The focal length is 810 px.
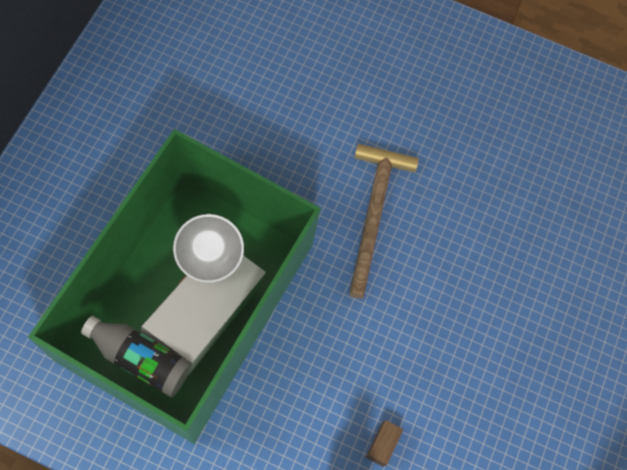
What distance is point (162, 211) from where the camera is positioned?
1.381m

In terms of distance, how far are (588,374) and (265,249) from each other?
57.3 cm

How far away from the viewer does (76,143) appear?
4.646ft

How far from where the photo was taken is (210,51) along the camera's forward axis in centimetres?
150.2

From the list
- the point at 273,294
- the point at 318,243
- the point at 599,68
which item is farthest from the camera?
the point at 599,68

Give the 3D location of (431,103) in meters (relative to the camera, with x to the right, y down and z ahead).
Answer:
(0.217, -0.243, 1.500)

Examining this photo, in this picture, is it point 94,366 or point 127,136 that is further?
point 127,136

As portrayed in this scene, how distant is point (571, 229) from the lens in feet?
4.702

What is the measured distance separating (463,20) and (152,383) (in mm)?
915

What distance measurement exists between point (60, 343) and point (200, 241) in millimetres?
269

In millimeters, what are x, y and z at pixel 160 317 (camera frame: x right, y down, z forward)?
(-224, 122, 1189)

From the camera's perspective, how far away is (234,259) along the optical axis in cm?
124.2

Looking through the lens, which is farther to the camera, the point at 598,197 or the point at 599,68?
the point at 599,68

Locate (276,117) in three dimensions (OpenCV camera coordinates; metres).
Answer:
(-0.066, -0.213, 1.465)

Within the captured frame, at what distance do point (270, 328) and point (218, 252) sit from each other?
168 mm

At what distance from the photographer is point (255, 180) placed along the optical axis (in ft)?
4.091

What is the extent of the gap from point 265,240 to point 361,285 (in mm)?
182

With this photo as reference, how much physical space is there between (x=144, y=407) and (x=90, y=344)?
0.749ft

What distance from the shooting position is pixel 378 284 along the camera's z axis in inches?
53.94

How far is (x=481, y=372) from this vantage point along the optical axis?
1331 millimetres

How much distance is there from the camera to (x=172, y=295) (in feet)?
3.975

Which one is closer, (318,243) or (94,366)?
(94,366)

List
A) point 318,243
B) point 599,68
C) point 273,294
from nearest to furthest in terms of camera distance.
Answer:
point 273,294 < point 318,243 < point 599,68
